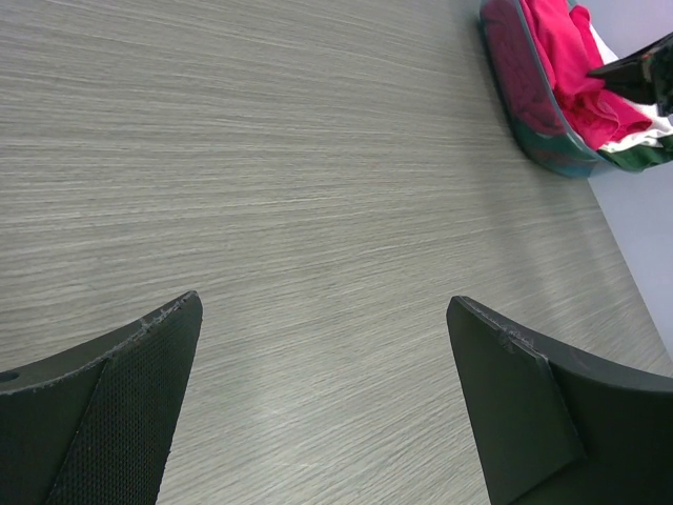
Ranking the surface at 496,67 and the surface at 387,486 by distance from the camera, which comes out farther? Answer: surface at 496,67
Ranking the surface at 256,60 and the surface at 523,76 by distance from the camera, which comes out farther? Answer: surface at 523,76
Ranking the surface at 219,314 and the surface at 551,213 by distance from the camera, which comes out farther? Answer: surface at 551,213
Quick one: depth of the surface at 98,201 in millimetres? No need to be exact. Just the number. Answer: 248
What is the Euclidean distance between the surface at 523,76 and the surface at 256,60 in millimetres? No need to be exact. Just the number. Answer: 375
